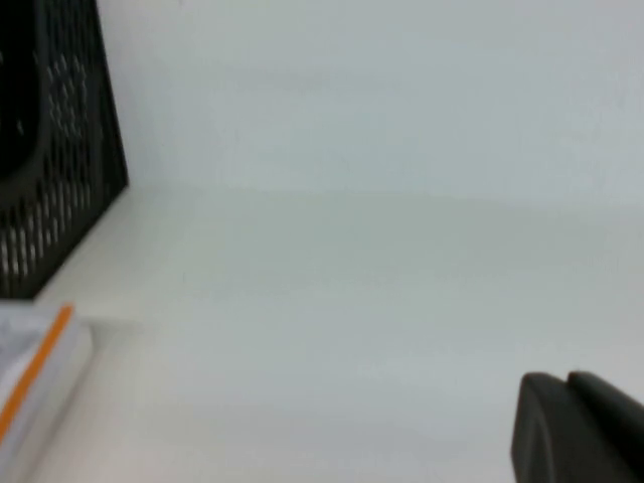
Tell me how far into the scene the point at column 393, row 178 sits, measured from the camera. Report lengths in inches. 24.7 in
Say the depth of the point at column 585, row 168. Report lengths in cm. 60.5 cm
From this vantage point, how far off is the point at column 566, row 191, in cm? 62.0 cm
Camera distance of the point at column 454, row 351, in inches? 16.9 in
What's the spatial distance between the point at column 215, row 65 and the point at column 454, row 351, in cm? 34.7 cm
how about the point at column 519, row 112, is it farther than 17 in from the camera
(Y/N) Y
